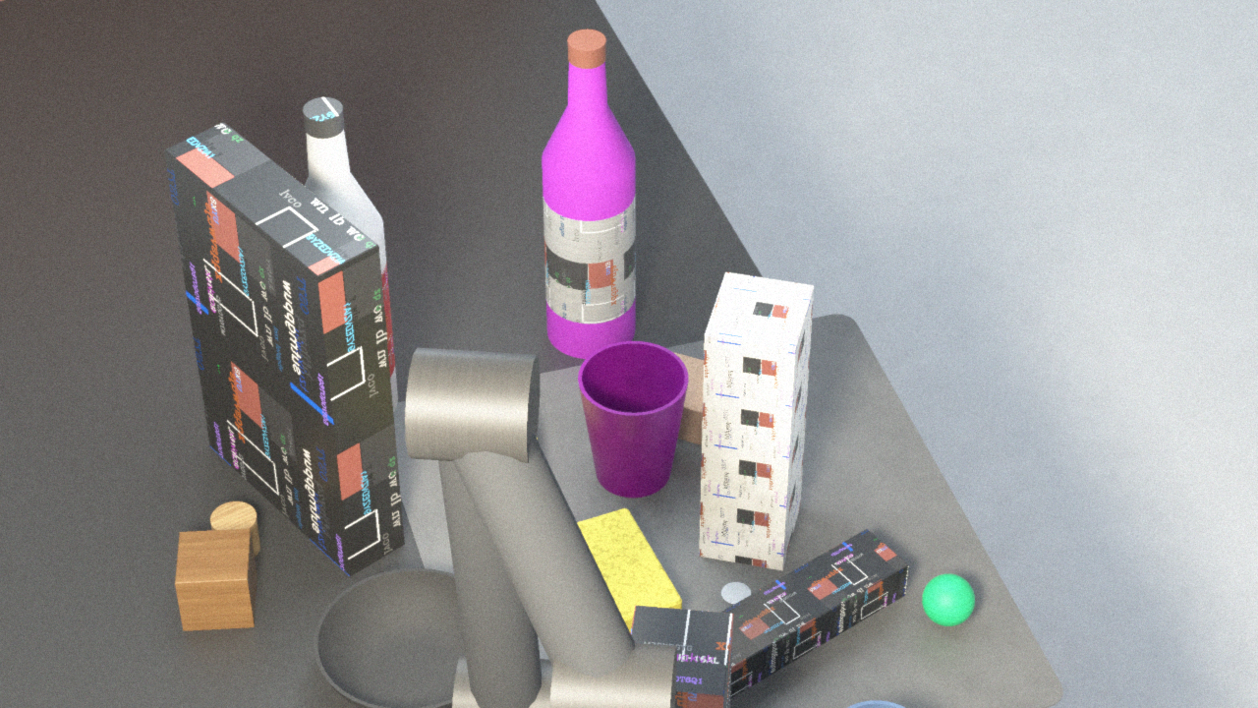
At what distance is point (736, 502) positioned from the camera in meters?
1.92

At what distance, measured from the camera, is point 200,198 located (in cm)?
185.2

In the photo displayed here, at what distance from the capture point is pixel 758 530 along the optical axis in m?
1.94

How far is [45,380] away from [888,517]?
0.72m

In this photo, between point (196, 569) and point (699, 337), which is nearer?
point (196, 569)

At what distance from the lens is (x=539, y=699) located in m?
1.60

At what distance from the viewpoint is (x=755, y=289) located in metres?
1.85

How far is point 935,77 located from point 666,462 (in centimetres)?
165.1

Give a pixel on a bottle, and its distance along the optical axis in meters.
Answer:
(589,212), 2.040 meters

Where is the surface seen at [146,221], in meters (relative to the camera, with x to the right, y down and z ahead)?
(-0.437, -0.120, 2.286)

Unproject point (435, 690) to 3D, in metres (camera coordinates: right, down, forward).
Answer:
(-0.143, 0.249, 1.863)

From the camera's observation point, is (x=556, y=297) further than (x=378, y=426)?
Yes

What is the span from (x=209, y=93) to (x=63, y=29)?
0.633 ft

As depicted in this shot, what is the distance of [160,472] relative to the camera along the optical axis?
2043 millimetres

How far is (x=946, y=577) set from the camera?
1.90 m

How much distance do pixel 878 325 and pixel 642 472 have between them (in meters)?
1.19

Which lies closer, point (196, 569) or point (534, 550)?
point (534, 550)

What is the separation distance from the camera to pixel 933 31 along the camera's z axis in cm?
361.9
